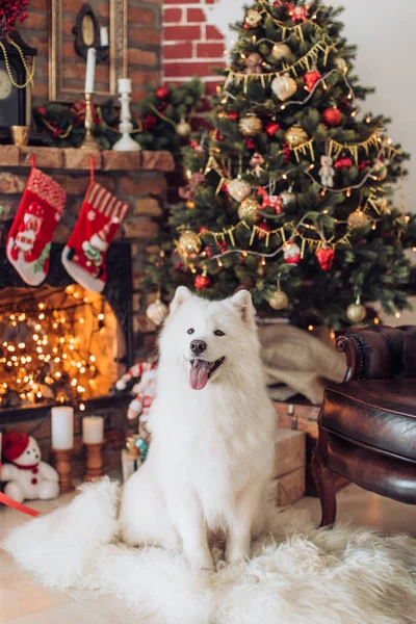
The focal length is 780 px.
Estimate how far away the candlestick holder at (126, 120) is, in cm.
392.0
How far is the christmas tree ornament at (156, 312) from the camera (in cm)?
383.4
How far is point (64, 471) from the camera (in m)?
3.63
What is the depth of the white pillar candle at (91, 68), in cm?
367.9
